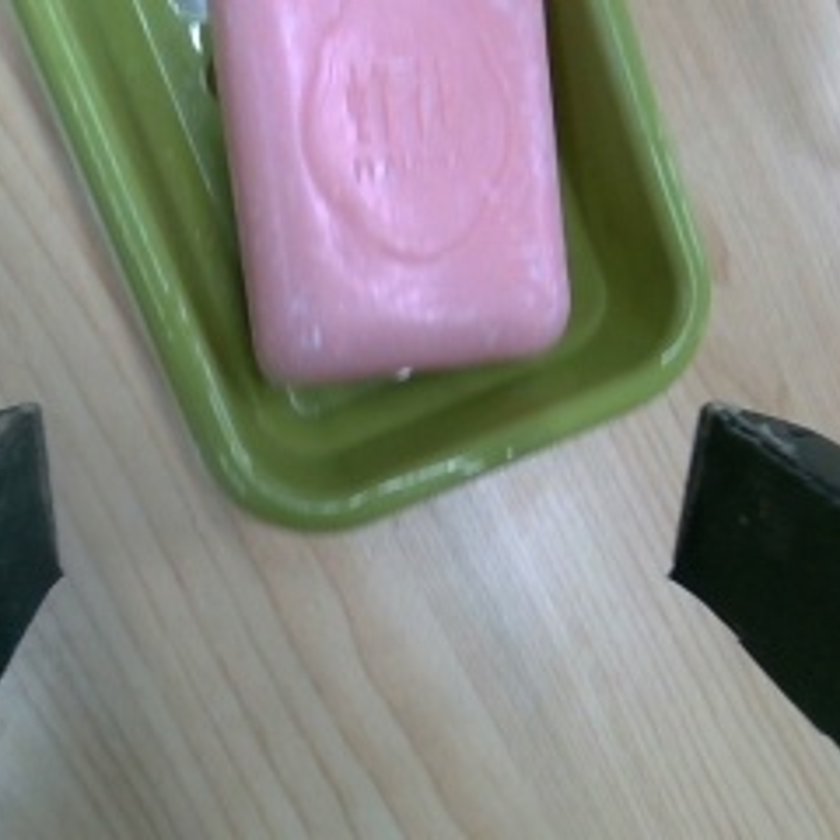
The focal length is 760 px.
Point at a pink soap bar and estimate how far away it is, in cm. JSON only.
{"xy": [383, 92], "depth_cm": 11.3}
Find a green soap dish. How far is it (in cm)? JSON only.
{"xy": [327, 456], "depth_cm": 13.7}
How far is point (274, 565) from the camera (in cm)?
16.0
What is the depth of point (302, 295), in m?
0.117
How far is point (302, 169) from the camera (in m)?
0.114
